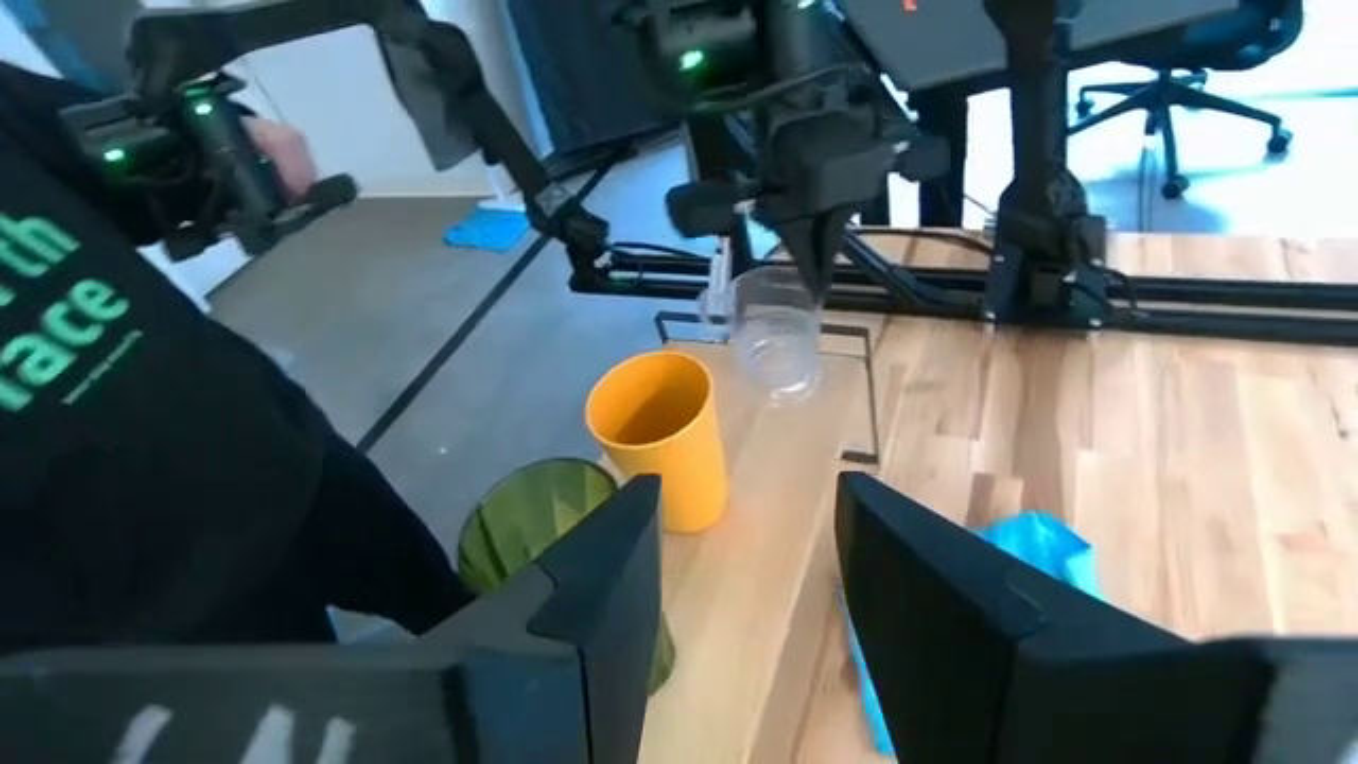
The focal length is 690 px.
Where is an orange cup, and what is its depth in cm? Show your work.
Position in the image: (652, 404)
Endpoints: (642, 356), (670, 529)
Size in pixels = √((670 - 642)² + (529 - 356)²) = 175 px
True size ≈ 12.9 cm
Depth = focal length × true size / size in pixels = 690 × 12.9 / 175 = 50.9 cm
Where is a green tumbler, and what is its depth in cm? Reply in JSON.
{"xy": [535, 506], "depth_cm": 38.5}
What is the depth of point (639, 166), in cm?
331.0
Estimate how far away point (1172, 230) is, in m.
2.21
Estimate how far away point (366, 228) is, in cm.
356.5
